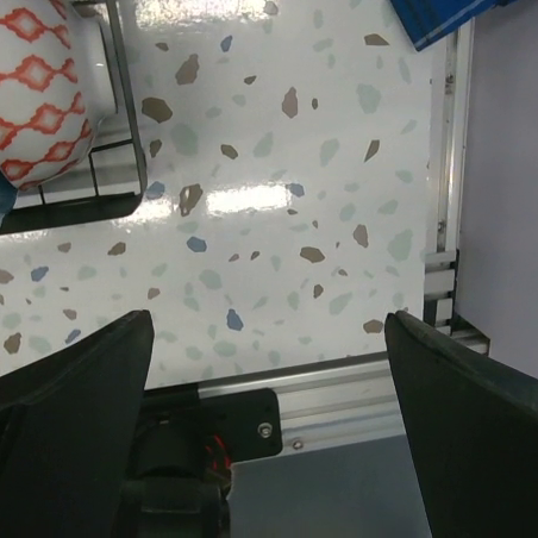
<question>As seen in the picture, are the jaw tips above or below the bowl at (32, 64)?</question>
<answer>below</answer>
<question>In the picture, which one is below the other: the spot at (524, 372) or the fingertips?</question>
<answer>the spot at (524, 372)</answer>
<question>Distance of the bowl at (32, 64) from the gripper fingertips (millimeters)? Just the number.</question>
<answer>156</answer>
